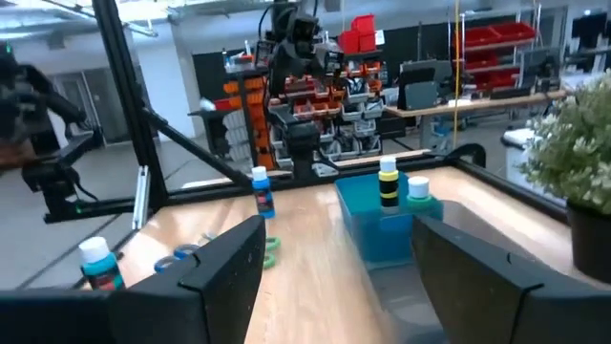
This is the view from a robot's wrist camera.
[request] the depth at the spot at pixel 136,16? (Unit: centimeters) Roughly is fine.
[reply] 413 cm
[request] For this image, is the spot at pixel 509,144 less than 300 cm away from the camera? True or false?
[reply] true
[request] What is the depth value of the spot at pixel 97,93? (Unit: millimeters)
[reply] 4540 mm
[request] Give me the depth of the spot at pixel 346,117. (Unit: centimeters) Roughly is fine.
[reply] 226 cm
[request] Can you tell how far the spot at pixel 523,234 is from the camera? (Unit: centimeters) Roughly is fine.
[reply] 44 cm
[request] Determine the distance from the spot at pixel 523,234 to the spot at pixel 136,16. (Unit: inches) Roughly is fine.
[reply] 198 in
